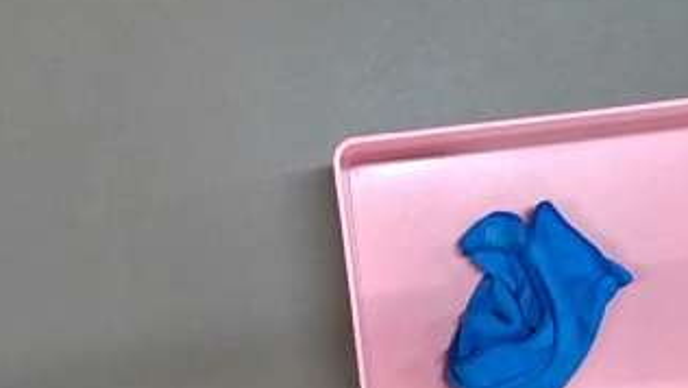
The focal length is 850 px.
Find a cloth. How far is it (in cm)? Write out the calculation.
Pixel: (530, 325)
Edges: (451, 382), (580, 234)
Span in the image = sqrt((580 - 451)^2 + (382 - 234)^2) = 196 px
Physical span: about 14.3 cm
Distance from the camera = focal length * physical span / span in the image = 850 * 14.3 / 196 = 62.0 cm
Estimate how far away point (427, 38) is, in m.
0.609
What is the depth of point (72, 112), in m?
0.622
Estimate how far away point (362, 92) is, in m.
0.616
